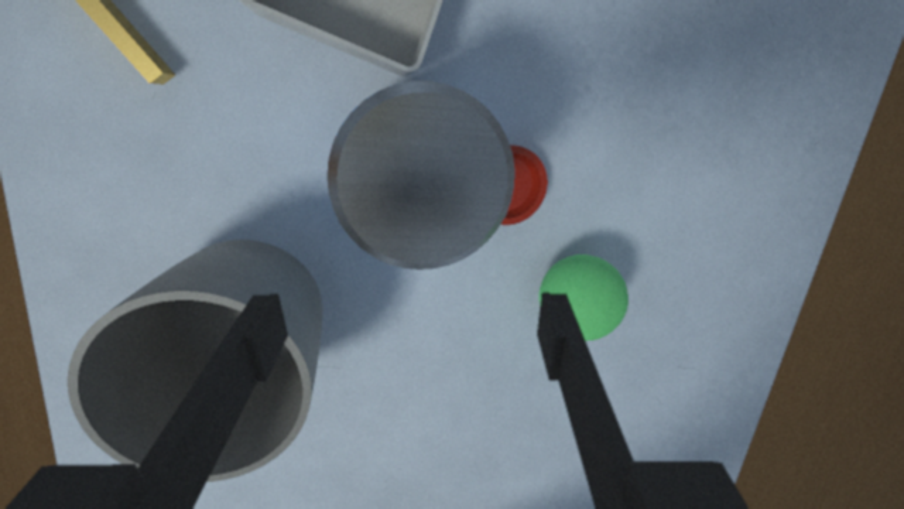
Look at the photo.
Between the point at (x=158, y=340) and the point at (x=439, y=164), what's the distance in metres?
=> Around 0.208 m.
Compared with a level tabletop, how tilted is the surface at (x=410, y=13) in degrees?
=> Around 0°.
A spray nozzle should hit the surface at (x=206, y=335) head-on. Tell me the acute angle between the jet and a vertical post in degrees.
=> Around 0°.
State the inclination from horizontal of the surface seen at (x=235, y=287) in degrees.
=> Around 89°.
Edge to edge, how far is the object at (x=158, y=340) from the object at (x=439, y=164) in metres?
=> Around 0.055 m.
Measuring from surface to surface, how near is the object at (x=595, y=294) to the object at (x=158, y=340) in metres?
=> Around 0.139 m.
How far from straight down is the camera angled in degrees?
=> Around 21°.
